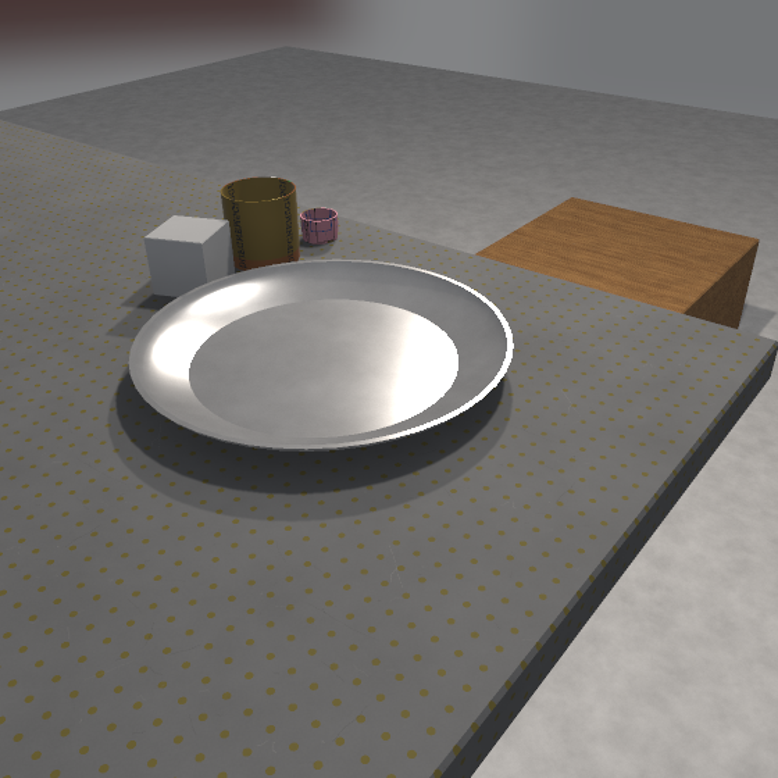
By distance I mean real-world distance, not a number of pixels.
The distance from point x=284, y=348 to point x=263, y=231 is 12.6cm.
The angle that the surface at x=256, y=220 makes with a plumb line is 1°.
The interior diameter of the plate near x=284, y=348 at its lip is 21.9cm.
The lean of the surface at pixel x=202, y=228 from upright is 90°.
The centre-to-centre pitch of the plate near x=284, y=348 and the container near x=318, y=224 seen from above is 20.1cm.
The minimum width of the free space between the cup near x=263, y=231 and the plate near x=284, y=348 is 3.1cm.
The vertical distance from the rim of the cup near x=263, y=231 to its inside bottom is 5.0cm.
